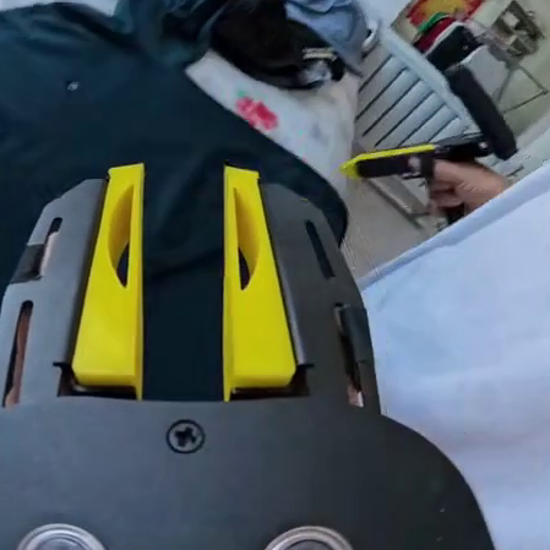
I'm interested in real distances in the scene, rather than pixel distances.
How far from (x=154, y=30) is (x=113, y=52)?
0.322 feet

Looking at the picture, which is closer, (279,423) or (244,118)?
(279,423)

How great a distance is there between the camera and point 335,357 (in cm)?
7.7

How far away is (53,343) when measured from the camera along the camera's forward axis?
6.3cm

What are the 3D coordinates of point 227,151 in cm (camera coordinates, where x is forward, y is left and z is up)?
(38.3, 5.4, 14.3)

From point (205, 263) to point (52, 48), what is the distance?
326mm

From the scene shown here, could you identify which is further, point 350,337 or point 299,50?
point 299,50

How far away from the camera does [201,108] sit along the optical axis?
1.274 feet

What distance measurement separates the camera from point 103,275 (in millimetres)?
76

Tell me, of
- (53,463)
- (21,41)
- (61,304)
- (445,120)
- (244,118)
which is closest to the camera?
(53,463)

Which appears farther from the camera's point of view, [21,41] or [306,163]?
[306,163]

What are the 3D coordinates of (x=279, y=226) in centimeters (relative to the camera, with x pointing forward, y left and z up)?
(9.7, -0.1, 1.4)

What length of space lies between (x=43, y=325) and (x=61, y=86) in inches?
13.99

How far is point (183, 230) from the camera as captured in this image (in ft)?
1.01

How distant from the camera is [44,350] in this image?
2.43 inches

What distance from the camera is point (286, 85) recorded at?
0.56 m

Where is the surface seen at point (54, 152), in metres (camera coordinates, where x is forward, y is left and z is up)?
(0.256, 0.200, 0.103)

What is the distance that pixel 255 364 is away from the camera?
0.07m

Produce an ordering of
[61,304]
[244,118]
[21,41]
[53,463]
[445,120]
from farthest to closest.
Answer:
[445,120] > [244,118] > [21,41] > [61,304] > [53,463]

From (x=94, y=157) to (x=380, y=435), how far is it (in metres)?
0.32

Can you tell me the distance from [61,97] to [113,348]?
1.139 feet

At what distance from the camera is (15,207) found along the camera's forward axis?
0.715 ft

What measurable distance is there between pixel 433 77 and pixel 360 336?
1929 mm
